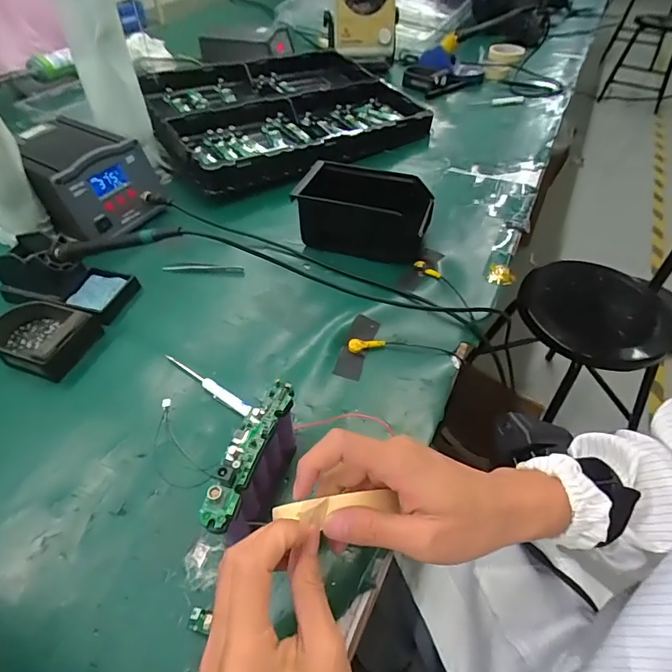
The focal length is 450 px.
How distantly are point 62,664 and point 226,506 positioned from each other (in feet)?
0.527

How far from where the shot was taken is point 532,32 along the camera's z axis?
139.1 centimetres

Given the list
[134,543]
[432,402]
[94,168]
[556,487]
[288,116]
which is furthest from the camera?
[288,116]

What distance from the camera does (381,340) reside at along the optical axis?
0.497 m

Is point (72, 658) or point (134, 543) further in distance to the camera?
point (134, 543)

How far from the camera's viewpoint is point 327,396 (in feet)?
1.500

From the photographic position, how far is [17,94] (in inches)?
41.32

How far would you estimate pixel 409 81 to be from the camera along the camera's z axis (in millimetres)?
1054

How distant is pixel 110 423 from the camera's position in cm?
43.7

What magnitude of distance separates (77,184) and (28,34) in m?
1.465

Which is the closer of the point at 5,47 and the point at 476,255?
the point at 476,255

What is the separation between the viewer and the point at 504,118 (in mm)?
938

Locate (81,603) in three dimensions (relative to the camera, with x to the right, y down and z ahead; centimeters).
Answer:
(-19.1, 20.0, 34.1)

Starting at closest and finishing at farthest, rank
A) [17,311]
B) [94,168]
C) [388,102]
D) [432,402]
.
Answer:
1. [432,402]
2. [17,311]
3. [94,168]
4. [388,102]

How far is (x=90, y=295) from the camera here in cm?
54.8

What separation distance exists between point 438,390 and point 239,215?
399 mm

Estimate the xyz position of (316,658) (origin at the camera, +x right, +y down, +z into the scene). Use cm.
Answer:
(-0.9, 15.7, 22.1)

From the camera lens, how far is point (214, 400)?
45.4cm

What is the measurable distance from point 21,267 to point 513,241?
2.045ft

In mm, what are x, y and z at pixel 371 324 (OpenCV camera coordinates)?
(41, -14, 517)

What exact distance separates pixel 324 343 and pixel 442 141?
1.793ft

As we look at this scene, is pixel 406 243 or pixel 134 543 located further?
pixel 406 243

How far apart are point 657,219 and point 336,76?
179.3cm
